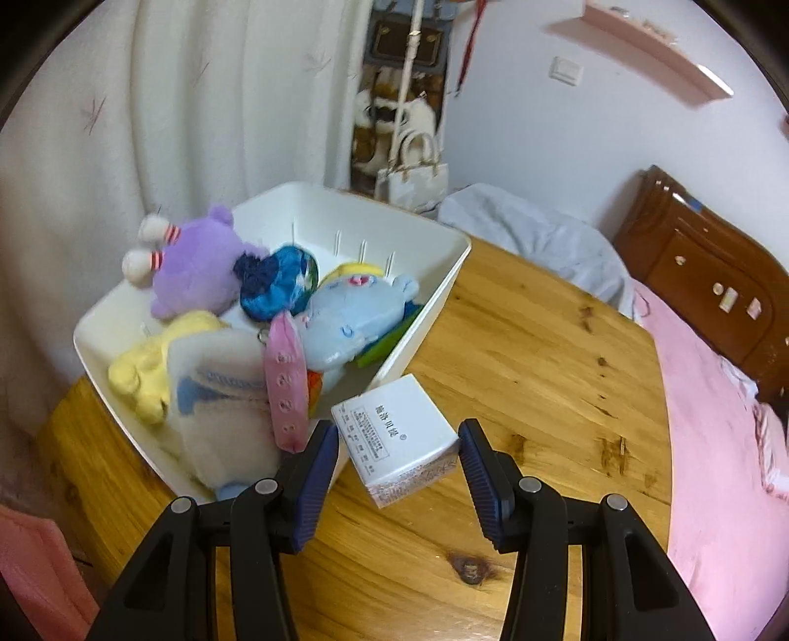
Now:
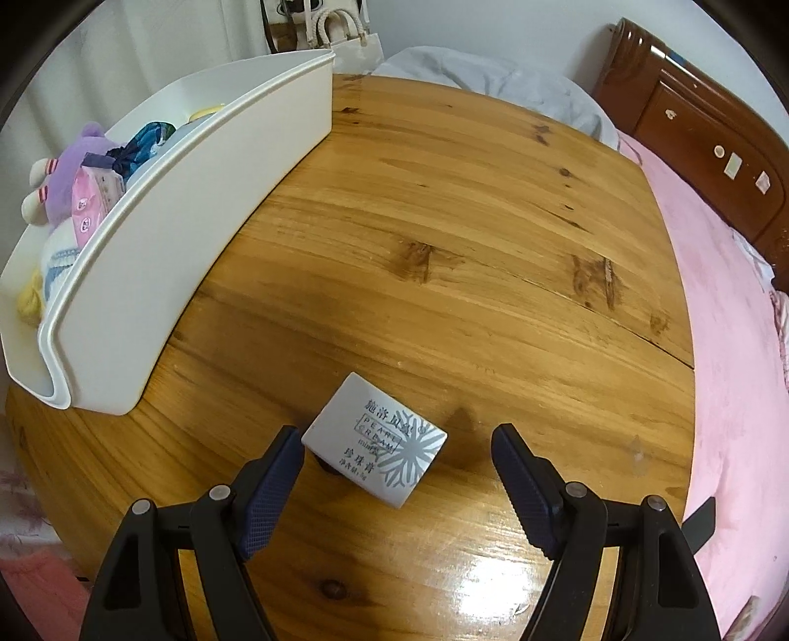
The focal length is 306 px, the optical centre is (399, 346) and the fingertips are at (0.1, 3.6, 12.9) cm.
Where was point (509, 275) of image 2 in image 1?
[567, 458]
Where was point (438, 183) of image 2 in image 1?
[525, 381]
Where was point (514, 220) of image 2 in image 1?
[571, 414]
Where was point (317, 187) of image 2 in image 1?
[440, 368]
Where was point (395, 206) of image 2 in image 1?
[500, 401]
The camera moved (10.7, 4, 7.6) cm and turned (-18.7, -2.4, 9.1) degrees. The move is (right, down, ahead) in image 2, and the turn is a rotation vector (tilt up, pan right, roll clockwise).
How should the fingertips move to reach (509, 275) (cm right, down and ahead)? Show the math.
In image 1: (567, 458)
Lens distortion: too large to triangulate
Depth ~ 17.0 cm
Right of the camera ~ 6.5 cm
Down from the camera ~ -4.2 cm
From the fingertips = (right, down, depth) - fingertips = (6.5, -4.2, 17.0) - (0.1, 3.6, 12.9) = (6.4, -7.8, 4.1) cm
Between the fingers? no
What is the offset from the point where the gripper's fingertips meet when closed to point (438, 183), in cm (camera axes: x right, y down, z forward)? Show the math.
In image 1: (525, 381)
Lens distortion: too large to triangulate
Depth ~ 20.0 cm
Right of the camera ~ 2.8 cm
Down from the camera ~ -11.9 cm
From the fingertips = (right, down, depth) - fingertips = (2.8, -11.9, 20.0) - (0.1, 3.6, 12.9) = (2.7, -15.5, 7.1) cm
Between the fingers? no
